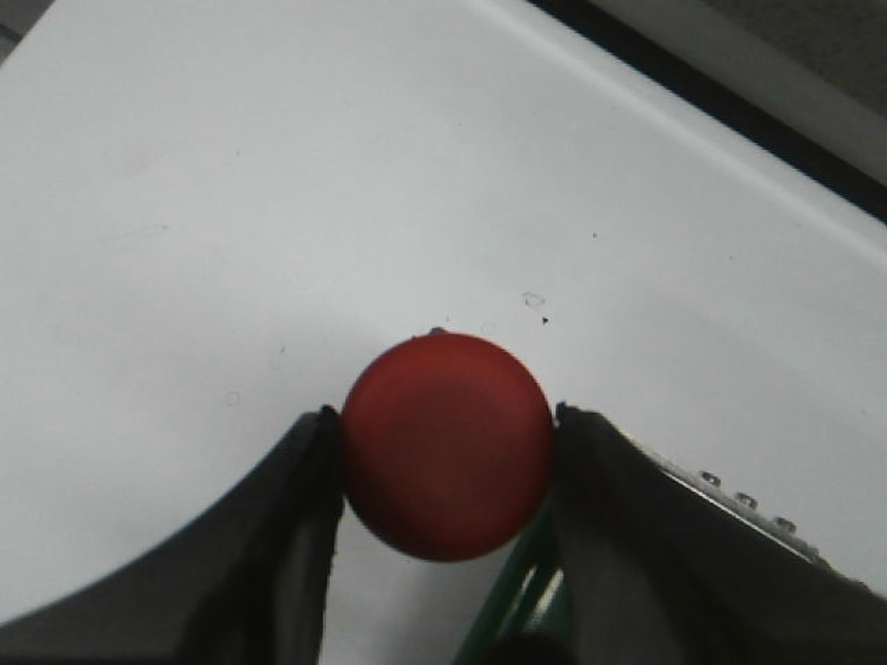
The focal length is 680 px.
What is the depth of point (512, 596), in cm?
20.2
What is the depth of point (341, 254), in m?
0.28
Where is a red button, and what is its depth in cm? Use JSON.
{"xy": [448, 426], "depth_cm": 11.8}
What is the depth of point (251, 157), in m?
0.28
